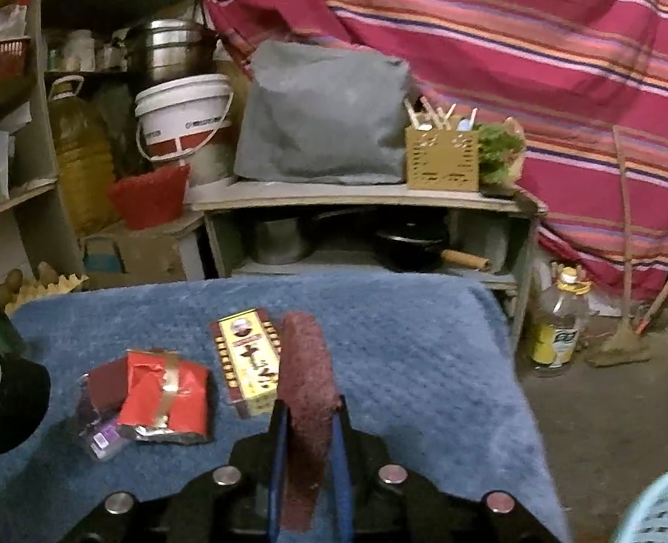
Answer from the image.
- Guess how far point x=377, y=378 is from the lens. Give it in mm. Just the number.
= 278
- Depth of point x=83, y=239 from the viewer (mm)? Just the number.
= 747
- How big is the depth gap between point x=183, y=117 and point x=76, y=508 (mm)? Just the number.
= 685
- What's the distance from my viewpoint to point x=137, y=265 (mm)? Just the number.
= 717
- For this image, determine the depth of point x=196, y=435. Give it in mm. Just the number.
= 222
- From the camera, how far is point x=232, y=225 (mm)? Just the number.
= 866
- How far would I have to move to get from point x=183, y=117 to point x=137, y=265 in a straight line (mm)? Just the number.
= 433
